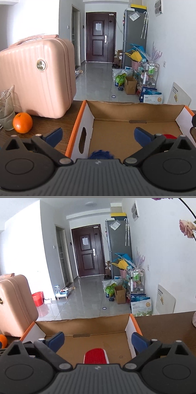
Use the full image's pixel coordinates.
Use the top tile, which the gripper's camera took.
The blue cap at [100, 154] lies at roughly 0.2 meters from the camera.
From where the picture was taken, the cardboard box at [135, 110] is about 0.3 meters away.
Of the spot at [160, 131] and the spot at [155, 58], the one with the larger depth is the spot at [155, 58].
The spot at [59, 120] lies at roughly 0.3 meters from the camera.
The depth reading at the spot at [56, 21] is 1.9 meters.
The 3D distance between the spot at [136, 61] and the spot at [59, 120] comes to 2.3 meters.
